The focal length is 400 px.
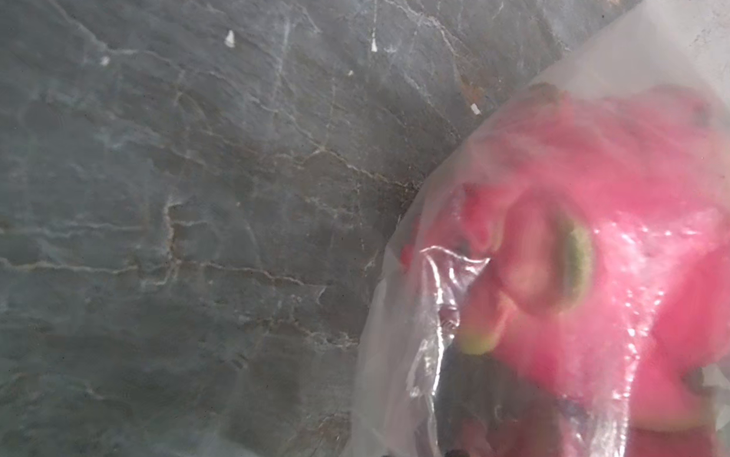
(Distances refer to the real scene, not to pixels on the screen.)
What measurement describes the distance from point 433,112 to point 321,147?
5.7cm

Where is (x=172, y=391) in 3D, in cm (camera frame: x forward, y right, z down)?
(10.8, -4.9, 4.0)

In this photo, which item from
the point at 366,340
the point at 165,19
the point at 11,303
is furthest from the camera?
the point at 366,340

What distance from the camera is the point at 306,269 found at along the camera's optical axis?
0.131 m

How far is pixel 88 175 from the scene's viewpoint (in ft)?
0.346

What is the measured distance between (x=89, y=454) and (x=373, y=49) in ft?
0.468

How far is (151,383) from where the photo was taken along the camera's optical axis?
0.106 m

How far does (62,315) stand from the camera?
0.100m

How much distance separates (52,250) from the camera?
100 mm

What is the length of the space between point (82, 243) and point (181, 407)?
4.4 cm

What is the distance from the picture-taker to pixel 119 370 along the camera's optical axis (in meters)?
0.104

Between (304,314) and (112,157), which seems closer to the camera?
(112,157)

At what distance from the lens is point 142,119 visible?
0.370ft

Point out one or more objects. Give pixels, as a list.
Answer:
- dragon fruit [641, 287]

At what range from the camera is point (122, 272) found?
0.106m

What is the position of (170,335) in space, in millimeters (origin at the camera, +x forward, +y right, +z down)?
(110, -49, 26)

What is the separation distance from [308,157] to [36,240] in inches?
2.76

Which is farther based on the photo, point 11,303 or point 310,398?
point 310,398
